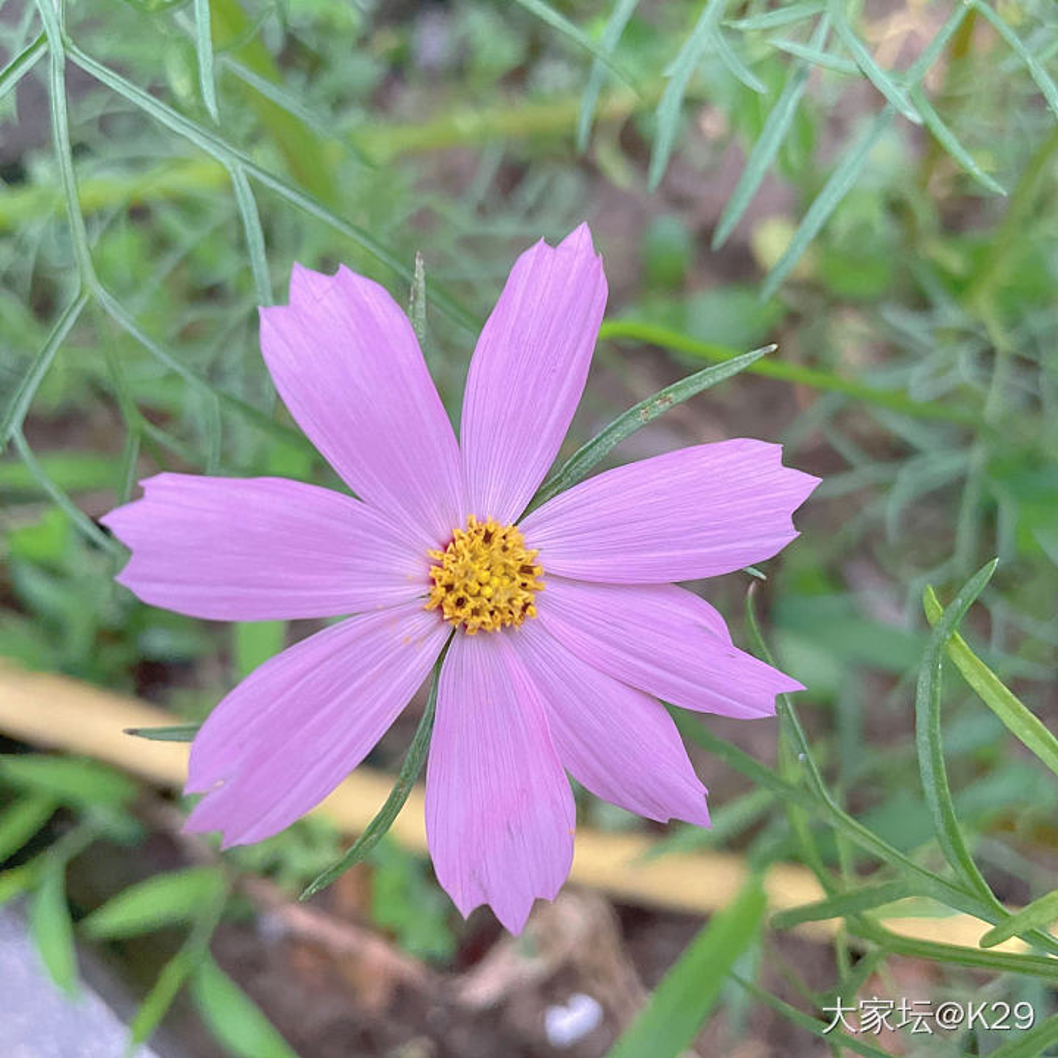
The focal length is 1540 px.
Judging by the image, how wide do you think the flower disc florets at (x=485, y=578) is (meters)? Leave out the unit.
0.012

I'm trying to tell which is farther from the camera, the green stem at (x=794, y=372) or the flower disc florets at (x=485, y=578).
green stem

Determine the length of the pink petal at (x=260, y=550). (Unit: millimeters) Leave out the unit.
33

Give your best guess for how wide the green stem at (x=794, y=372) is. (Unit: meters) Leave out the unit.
0.002

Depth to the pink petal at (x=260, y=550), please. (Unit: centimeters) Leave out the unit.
15.6

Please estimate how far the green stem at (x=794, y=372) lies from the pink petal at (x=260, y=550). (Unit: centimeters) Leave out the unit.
8.4

